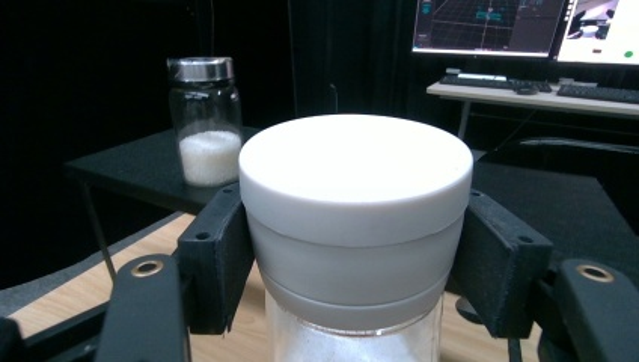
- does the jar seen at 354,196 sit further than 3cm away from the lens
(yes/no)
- Yes.
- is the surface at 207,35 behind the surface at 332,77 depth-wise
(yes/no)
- No.
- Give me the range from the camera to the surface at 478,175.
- About 30.9cm.
